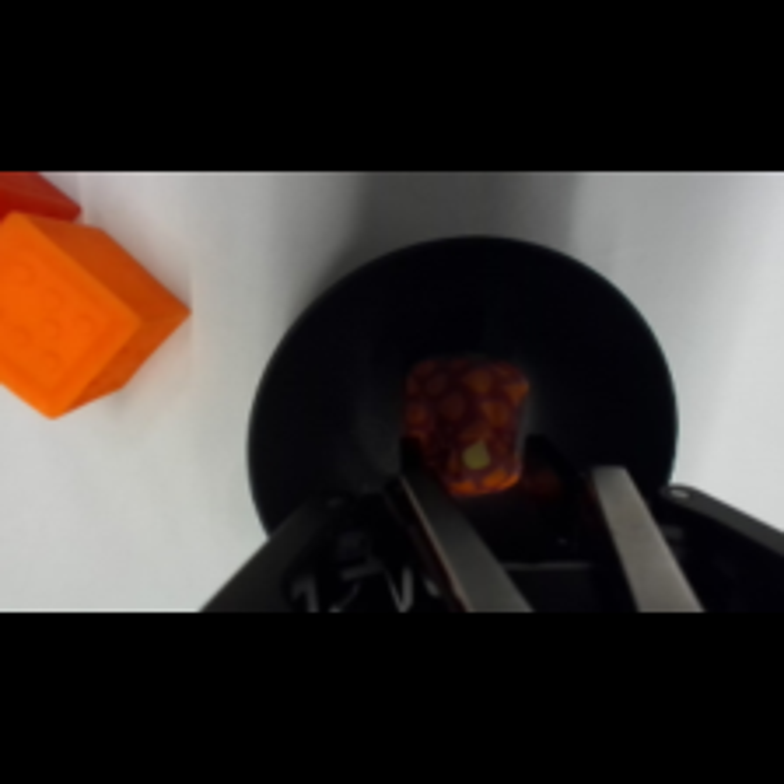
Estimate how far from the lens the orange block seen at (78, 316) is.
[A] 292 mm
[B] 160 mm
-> [B] 160 mm
